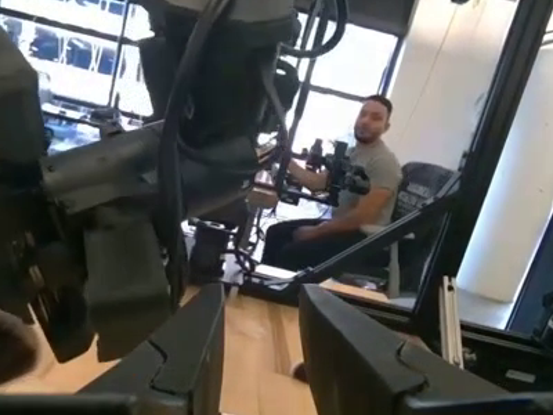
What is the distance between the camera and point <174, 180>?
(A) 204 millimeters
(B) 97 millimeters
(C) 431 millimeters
A
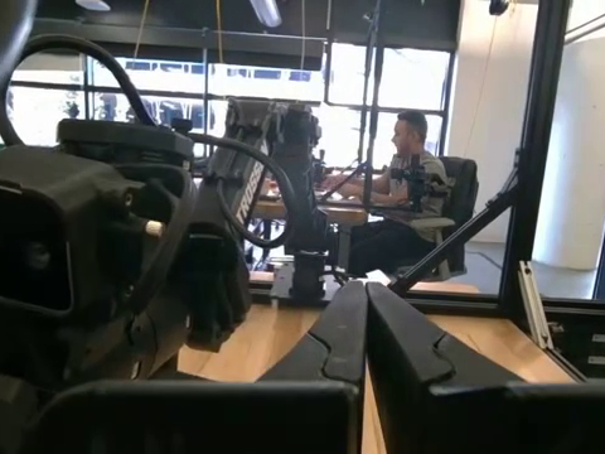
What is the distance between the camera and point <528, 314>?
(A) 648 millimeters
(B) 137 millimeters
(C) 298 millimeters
A
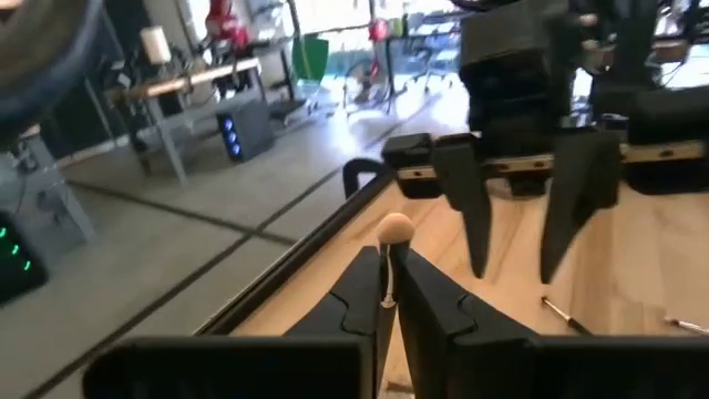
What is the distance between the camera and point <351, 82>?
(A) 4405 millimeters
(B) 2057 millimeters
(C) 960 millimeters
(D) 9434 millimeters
A
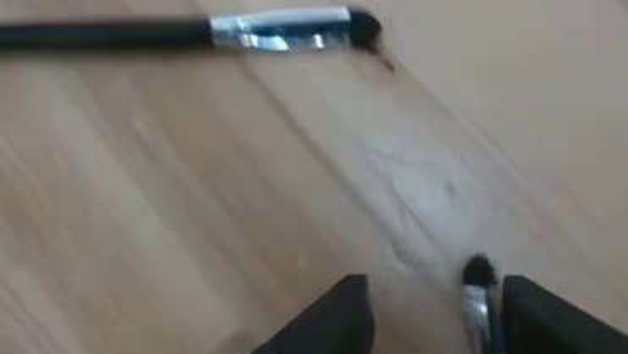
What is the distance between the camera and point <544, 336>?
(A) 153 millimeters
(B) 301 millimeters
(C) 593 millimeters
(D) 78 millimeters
D
